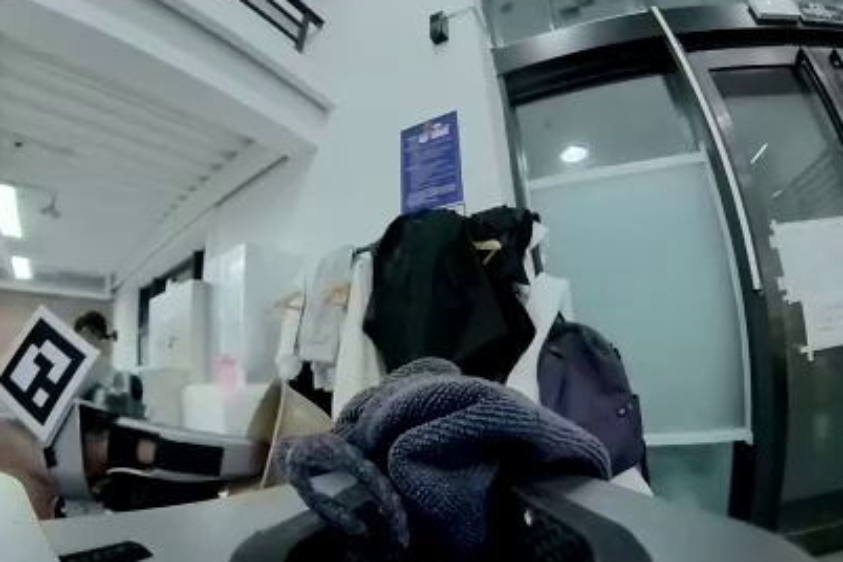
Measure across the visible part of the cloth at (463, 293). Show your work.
Real size ~ 41.3 cm
Opposite edges: (373, 284), (519, 300)
Size in pixels = sqrt((519 - 373)**2 + (300 - 284)**2) = 147 px
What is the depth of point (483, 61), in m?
1.255
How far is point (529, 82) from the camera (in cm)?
149.8
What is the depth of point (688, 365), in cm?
111.0
